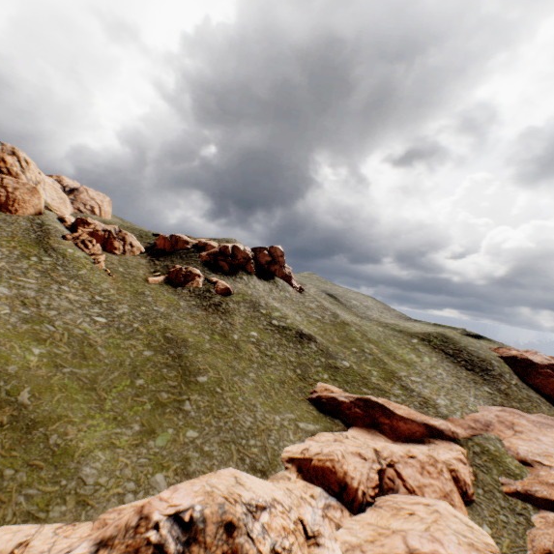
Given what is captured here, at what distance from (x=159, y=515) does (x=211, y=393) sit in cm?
1667

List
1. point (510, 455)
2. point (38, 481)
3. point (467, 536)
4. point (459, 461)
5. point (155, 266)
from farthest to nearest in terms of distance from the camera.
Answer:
point (155, 266) → point (510, 455) → point (459, 461) → point (467, 536) → point (38, 481)

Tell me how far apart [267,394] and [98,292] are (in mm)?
26704

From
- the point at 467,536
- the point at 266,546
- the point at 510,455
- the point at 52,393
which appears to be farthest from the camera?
the point at 510,455

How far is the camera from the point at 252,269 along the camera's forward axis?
64051mm

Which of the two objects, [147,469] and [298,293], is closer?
[147,469]

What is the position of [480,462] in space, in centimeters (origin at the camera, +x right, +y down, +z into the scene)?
(2223, 2046, 3474)

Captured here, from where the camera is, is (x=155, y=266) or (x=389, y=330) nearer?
(x=155, y=266)

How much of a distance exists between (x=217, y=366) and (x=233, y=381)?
273 cm

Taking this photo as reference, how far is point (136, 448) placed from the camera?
23.4 m

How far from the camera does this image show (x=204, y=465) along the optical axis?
23.8 m

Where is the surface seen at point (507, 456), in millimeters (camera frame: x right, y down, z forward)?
(26680, 20987, 36894)

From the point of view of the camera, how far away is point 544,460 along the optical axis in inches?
1443

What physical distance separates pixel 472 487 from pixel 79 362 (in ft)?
131

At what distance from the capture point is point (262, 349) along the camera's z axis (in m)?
43.8

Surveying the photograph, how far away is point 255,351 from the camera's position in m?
42.8

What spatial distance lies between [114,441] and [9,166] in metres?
70.2

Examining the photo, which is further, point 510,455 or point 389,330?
point 389,330

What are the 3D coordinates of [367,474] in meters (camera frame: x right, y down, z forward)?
(7.55, 16.54, 26.12)

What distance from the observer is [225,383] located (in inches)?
1309

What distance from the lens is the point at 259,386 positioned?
3572 cm

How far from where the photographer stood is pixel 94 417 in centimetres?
2436

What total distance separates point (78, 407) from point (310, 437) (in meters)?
21.1
